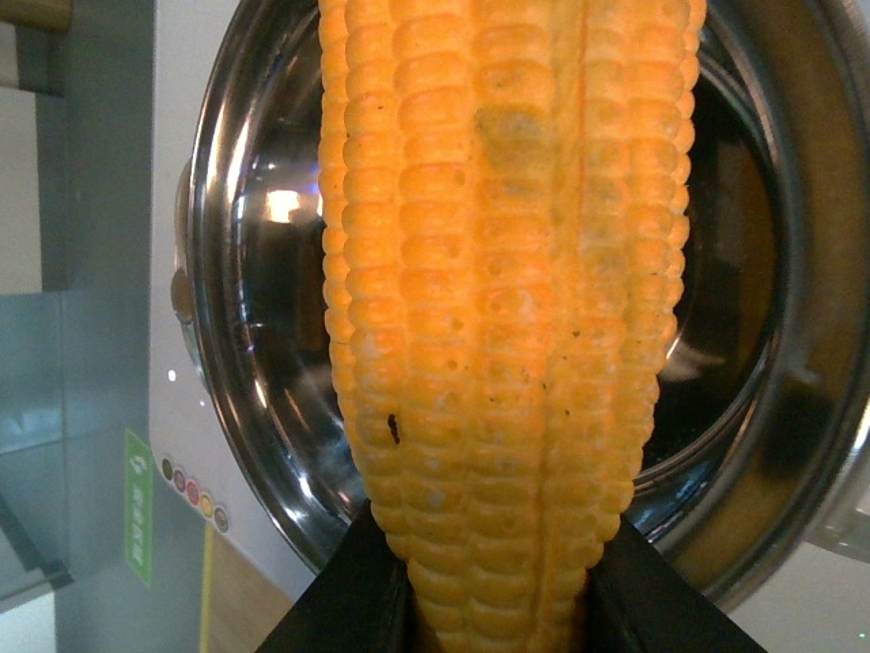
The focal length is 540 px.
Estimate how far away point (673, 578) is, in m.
0.064
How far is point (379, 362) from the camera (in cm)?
6.6
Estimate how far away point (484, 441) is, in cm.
6.3
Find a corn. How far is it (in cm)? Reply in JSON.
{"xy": [506, 139], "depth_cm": 6.0}
